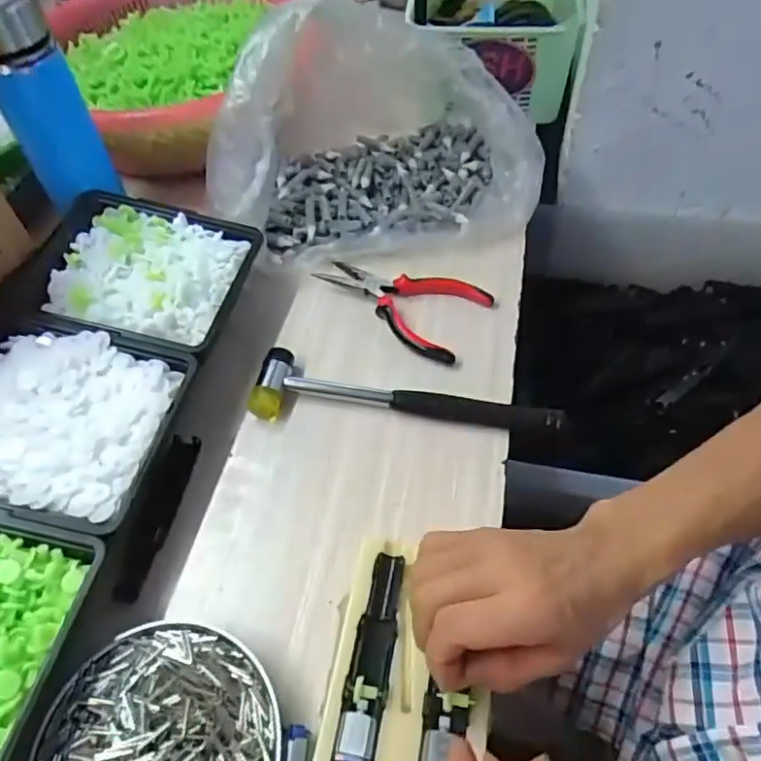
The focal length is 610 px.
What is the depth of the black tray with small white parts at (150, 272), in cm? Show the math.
Opposite edges: (47, 246), (236, 296)
Real size across the view ~ 16.5 cm
Size in pixels = sqrt((236 - 47)**2 + (296 - 246)**2) = 196 px
Distance = focal length * real size / size in pixels = 610 * 16.5 / 196 = 51.4 cm
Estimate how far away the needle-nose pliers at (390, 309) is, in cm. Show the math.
Opposite edges: (314, 272), (454, 365)
Real size across the view ~ 14.8 cm
Size in pixels = sqrt((454 - 314)**2 + (365 - 272)**2) = 168 px
Distance = focal length * real size / size in pixels = 610 * 14.8 / 168 = 53.7 cm
